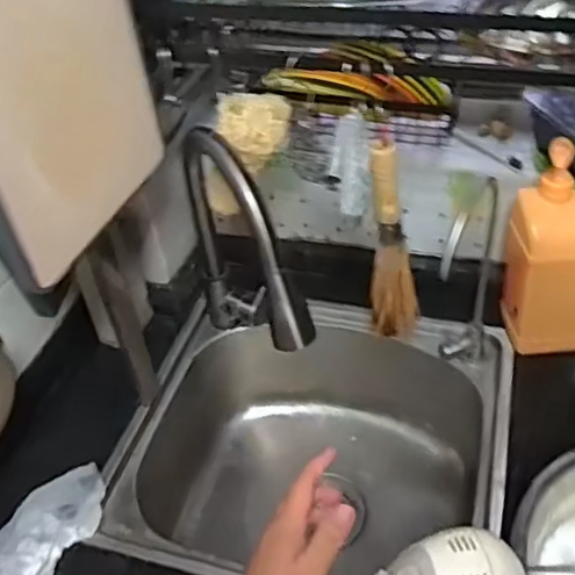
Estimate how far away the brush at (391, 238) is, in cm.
74.7
